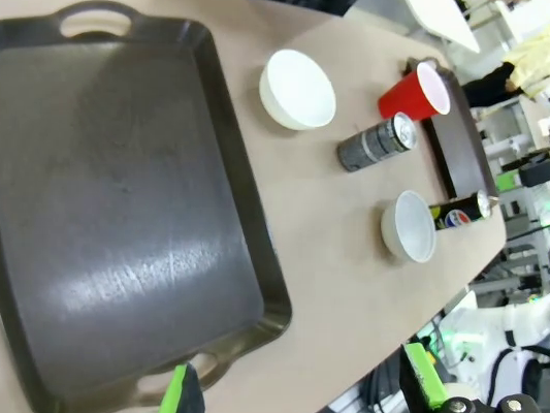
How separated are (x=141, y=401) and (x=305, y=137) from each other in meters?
0.41

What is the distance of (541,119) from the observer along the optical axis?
5.970ft

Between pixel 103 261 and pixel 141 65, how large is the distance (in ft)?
0.75

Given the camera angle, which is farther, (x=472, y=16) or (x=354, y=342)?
(x=472, y=16)

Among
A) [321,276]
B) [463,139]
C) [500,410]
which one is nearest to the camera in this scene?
[500,410]

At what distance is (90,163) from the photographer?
338mm

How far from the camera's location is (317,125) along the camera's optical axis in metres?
0.48

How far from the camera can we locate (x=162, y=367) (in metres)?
0.34

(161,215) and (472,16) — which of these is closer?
(161,215)

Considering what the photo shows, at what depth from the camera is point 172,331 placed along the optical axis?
1.175ft

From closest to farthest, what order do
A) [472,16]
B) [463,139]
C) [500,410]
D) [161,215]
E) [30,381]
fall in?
[500,410] → [30,381] → [161,215] → [463,139] → [472,16]

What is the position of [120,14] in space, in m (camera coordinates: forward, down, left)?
(0.389, -0.235, 0.187)

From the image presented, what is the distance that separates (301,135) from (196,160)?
180mm

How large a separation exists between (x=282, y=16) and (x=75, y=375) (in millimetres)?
601

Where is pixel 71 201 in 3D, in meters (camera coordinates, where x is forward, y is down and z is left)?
(0.314, -0.006, 0.189)

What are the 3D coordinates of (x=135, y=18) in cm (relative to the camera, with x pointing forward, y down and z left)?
(39.1, -22.8, 16.7)

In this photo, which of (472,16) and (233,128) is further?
(472,16)

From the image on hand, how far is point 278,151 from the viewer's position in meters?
0.51

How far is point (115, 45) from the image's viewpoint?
37.8 centimetres

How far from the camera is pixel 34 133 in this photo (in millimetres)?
302

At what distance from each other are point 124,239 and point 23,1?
29.6 cm

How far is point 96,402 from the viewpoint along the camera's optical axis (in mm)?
284

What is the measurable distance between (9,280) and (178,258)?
0.577ft
